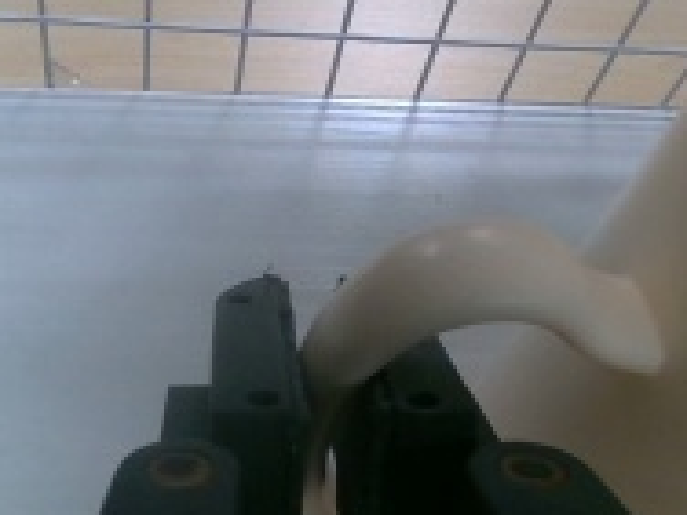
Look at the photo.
1. Depth to the spot at pixel column 224, row 129, please.
It's 206 mm away.
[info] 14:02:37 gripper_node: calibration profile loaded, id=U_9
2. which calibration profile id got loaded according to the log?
U_9
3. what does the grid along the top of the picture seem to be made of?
metal wire
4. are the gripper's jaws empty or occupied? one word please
occupied
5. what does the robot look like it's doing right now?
it seems to be gripping a cream-coloured item by its curved handle.
